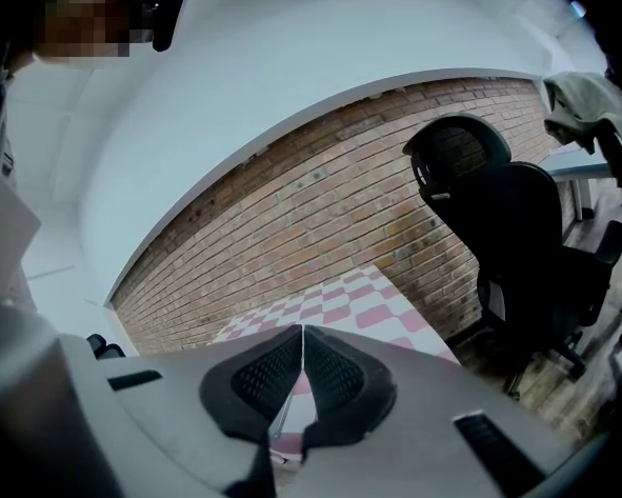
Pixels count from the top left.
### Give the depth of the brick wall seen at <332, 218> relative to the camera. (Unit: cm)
67.8

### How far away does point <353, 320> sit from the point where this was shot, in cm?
37.2

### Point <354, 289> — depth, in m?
0.530

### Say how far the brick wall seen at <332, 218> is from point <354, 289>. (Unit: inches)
12.3

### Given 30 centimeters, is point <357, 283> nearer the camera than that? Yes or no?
no

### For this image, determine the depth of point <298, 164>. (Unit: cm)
65.5

